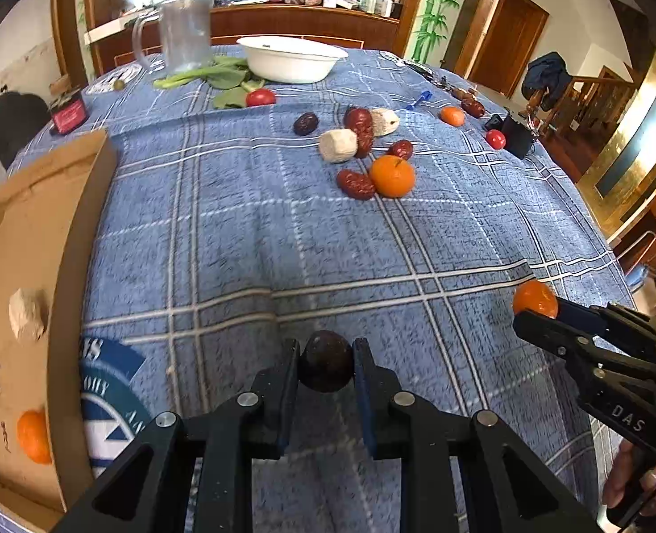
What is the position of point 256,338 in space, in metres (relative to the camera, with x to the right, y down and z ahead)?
(-0.037, 0.037, 0.135)

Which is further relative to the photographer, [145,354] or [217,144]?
[217,144]

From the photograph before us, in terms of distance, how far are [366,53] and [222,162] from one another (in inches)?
18.46

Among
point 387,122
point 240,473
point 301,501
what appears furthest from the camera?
point 387,122

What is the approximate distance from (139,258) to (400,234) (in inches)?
7.10

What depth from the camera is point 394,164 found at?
0.631ft

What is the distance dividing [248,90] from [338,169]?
0.179 metres

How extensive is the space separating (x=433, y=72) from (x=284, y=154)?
50.4 centimetres

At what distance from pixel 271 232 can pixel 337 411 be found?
114 mm

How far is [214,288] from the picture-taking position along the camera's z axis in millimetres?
147

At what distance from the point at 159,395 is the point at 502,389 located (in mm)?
199

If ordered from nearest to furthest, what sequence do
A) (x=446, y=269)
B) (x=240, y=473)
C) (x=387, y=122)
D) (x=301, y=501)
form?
1. (x=240, y=473)
2. (x=301, y=501)
3. (x=446, y=269)
4. (x=387, y=122)

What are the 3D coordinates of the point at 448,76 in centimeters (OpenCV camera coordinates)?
(27.7, -43.8, 47.4)

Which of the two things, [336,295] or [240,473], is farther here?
[336,295]

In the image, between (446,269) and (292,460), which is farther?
(446,269)

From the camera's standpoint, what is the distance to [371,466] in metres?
0.107

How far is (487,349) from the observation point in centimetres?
14.9

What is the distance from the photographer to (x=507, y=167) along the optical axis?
0.261 meters

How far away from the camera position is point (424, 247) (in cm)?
18.7

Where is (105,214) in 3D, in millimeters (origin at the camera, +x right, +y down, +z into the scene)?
(-177, -43, 163)

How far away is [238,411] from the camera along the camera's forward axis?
66 millimetres

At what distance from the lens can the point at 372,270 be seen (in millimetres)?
170

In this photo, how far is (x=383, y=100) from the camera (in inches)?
12.28
